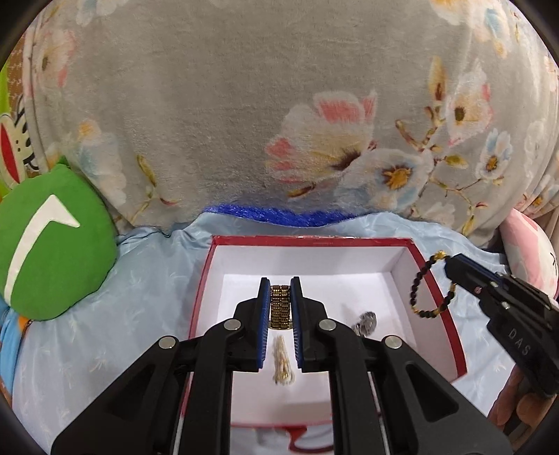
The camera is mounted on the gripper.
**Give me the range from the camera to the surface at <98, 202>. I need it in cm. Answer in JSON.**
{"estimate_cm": 32.9}

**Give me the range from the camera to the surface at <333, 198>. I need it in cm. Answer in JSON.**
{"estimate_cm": 42.2}

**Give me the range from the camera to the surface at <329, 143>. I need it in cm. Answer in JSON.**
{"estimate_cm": 32.6}

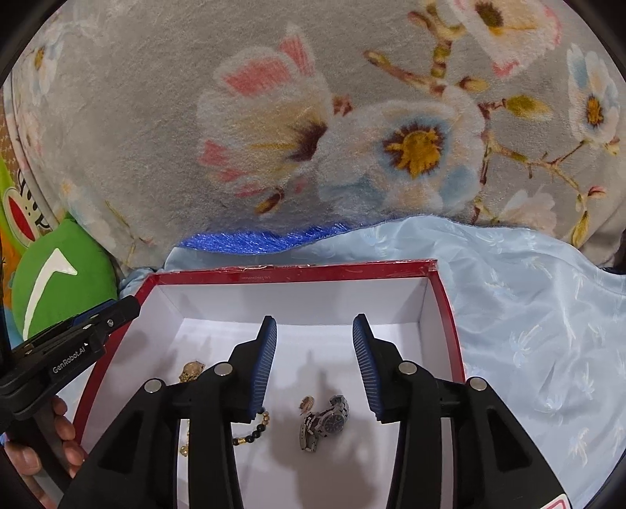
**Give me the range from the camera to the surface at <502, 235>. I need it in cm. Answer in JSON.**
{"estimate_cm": 27.9}

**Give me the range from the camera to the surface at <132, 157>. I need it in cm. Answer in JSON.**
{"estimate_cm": 25.0}

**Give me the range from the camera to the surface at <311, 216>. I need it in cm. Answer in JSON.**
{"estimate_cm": 33.0}

